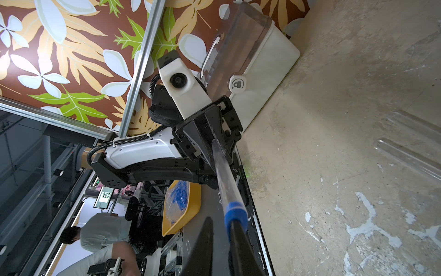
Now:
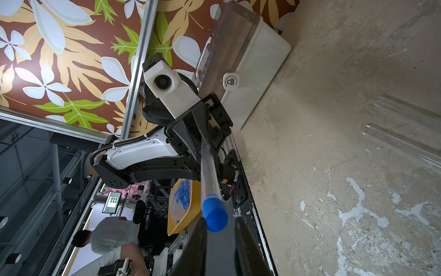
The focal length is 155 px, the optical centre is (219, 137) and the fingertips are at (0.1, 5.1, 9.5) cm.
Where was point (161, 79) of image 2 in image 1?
[177, 78]
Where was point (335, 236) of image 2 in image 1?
[343, 251]
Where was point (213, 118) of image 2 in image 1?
[225, 122]
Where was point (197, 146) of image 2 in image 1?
[209, 150]
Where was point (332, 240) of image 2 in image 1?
[338, 255]
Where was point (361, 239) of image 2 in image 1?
[371, 257]
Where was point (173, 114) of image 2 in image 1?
[183, 115]
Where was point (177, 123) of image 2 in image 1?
[187, 124]
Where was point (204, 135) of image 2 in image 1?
[219, 139]
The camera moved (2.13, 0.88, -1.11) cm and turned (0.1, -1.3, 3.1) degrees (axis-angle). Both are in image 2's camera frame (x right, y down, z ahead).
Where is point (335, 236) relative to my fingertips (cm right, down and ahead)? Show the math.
Same point in image 1: (343, 251)
Lens distortion: small
Corrected for the turn = (343, 251) rotated by (-0.1, 1.3, -3.1) degrees = (355, 247)
Shift in x = 355 - 335 = 20 px
Pixels from centre = 355 - 219 = 136 px
Depth = (focal length * move right - pixels from centre * move ahead) / shift = (155 * 2.13 - 136 * (-1.11)) / 20 = (330.15 - (-150.96)) / 20 = 481.11 / 20 = 24.1 cm
Right of the camera ~ 18.2 cm
Down from the camera ~ 14.4 cm
From the fingertips = (right, down, depth) - fingertips = (18.2, 14.4, 24.1) - (0.1, 5.1, 9.5) = (18.1, 9.3, 14.6) cm
Is that point where the fingertips would close? no
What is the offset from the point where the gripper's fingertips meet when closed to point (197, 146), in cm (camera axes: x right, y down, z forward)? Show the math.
Same point in image 1: (209, 150)
Lens distortion: small
Corrected for the turn = (209, 150) rotated by (-0.1, 1.3, -3.1) degrees = (213, 151)
Shift in x = 213 - 197 = 16 px
Pixels from centre = 213 - 219 = -6 px
Depth = (focal length * move right - pixels from centre * move ahead) / shift = (155 * 2.13 - (-6) * (-1.11)) / 16 = (330.15 - 6.66) / 16 = 323.49 / 16 = 20.2 cm
Right of the camera = (x - centre x) * depth / focal length = (197 - 219) * 20.2 / 155 = -2.9 cm
Down from the camera = (y - centre y) * depth / focal length = (146 - 137) * 20.2 / 155 = 1.2 cm
From the fingertips = (right, down, depth) - fingertips = (-2.9, 1.2, 20.2) - (0.1, 5.1, 9.5) = (-3.0, -3.9, 10.7) cm
Is that point where the fingertips would close? no
